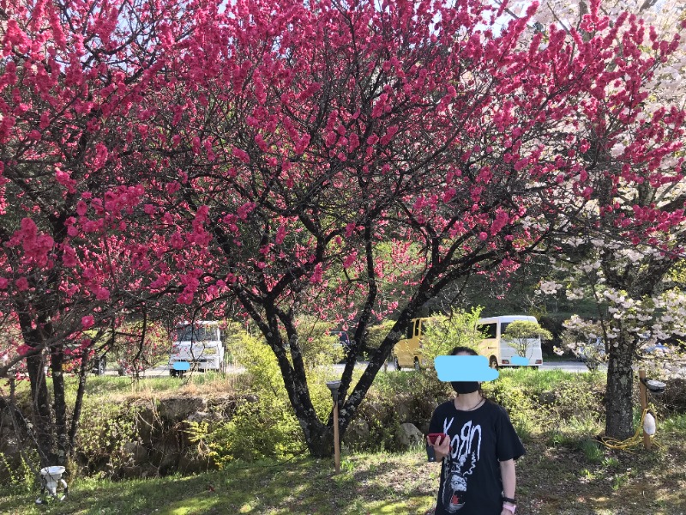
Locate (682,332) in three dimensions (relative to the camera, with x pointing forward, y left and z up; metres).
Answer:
(5.50, -3.62, -0.80)

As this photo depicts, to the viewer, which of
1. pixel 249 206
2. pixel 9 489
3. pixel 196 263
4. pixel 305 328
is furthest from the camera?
pixel 305 328

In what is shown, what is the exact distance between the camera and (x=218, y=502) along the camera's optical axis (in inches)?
178

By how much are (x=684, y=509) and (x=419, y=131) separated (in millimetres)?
3762

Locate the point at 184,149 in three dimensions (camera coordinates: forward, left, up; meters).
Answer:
(3.96, 1.21, 0.82)

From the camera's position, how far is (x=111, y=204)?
8.89 ft

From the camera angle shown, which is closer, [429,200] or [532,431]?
[429,200]

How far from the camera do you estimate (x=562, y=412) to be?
7785mm

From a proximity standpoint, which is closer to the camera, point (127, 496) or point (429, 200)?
point (429, 200)

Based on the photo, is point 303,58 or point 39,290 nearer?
point 39,290

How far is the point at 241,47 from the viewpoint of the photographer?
151 inches

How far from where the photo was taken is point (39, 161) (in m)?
2.95

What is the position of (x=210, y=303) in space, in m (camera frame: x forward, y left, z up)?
(5.24, 1.34, -0.47)

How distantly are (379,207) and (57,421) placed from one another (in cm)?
420

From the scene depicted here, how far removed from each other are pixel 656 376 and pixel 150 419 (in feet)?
23.7

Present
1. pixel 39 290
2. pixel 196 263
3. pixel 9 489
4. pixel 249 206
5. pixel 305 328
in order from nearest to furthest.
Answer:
pixel 39 290, pixel 249 206, pixel 196 263, pixel 9 489, pixel 305 328

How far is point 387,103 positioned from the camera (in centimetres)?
409

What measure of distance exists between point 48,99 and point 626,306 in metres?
5.34

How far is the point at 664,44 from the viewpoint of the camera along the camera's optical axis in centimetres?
399

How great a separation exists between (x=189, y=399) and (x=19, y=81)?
5.36 meters

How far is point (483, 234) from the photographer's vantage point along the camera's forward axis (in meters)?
4.04

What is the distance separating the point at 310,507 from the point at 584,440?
3330mm

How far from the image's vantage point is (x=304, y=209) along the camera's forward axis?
424 centimetres
